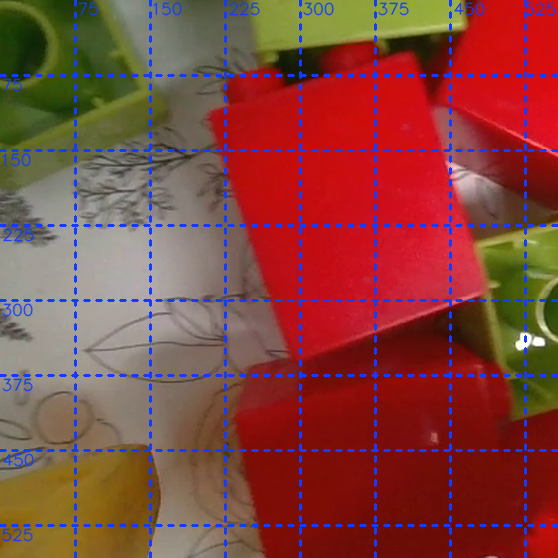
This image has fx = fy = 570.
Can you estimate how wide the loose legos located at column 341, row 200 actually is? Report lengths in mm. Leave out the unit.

30

